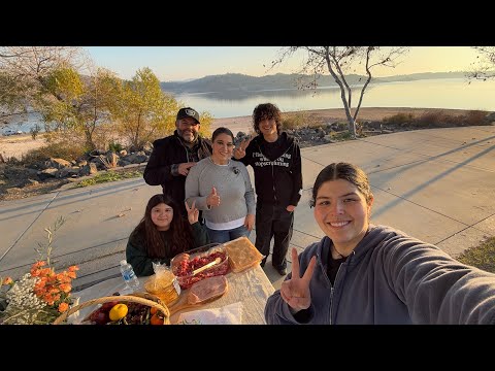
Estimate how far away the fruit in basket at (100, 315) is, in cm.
132.2
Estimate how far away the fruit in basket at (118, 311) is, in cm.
132.9
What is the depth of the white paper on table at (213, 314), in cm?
152.6
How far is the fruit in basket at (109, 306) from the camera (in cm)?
139.9
